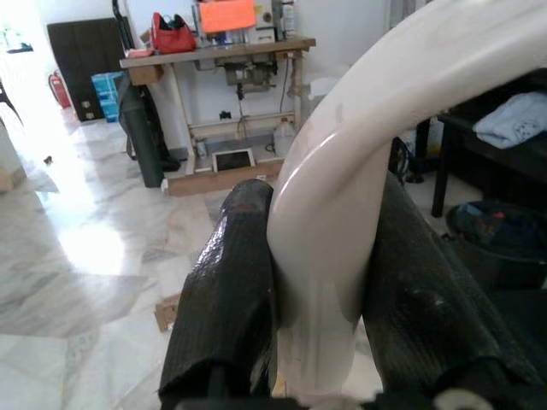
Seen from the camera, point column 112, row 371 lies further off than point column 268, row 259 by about 91.6 cm.
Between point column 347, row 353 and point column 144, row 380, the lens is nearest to point column 347, row 353.
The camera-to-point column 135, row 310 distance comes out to 118.5 cm.
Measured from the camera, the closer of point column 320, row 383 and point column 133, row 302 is point column 320, row 383.
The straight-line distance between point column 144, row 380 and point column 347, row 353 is 104.2 cm.
